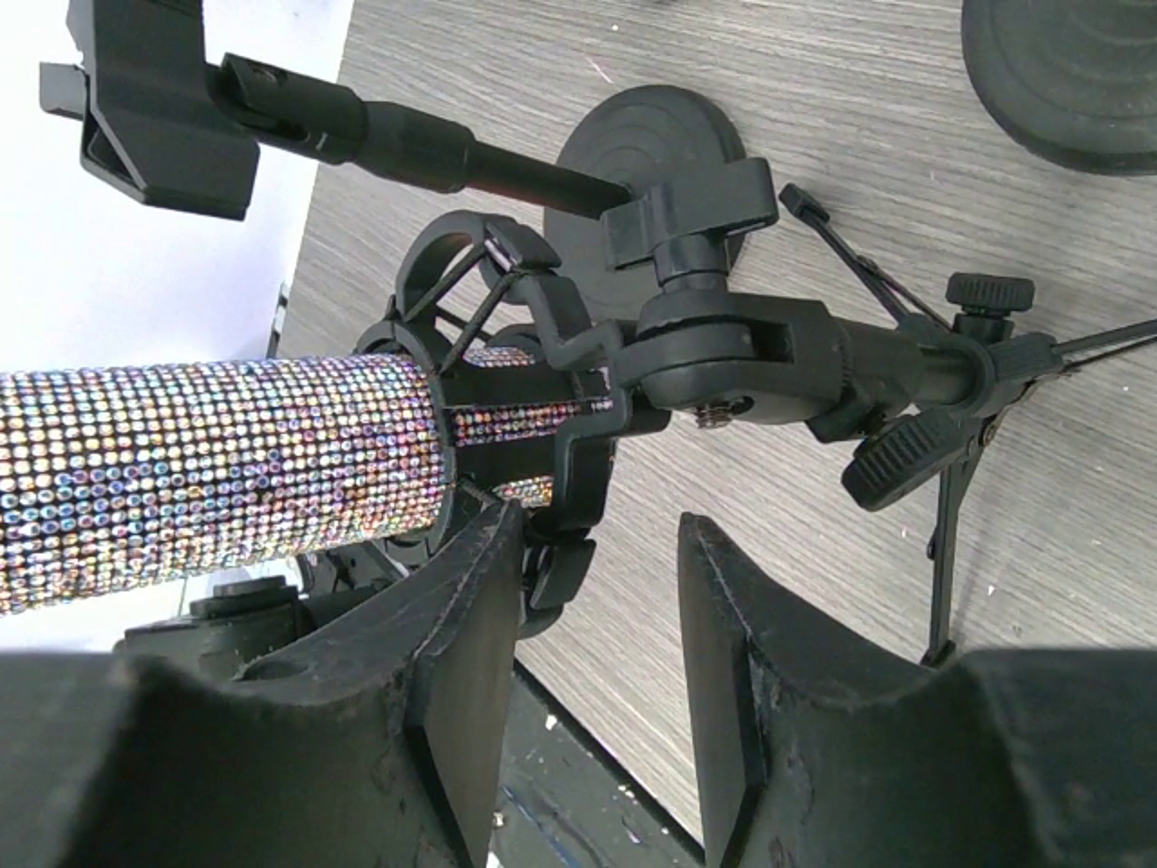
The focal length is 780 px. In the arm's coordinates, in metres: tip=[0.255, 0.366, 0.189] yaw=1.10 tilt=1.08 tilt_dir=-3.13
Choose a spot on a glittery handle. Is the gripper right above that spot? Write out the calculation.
Glittery handle: pixel (47, 489)
Where the gripper would land: (924, 490)
Offset right in the picture ~ -0.046 m
Offset up in the picture ~ 0.008 m
Picture right, in the arm's axes = (cos(yaw), sin(yaw)) = (cos(1.10), sin(1.10)) = (0.454, 0.891)
Picture up, in the arm's axes = (-sin(yaw), cos(yaw)) = (-0.891, 0.454)
Move = offset right * picture right + offset up * picture up = -0.046 * (0.454, 0.891) + 0.008 * (-0.891, 0.454) = (-0.028, -0.037) m
New position = tip + move = (0.255, 0.366) + (-0.028, -0.037) = (0.227, 0.329) m
Length of the move = sqrt((-0.028)**2 + (-0.037)**2) = 0.046 m
Lined up (within 0.02 m)? 0.046 >= 0.02, so no
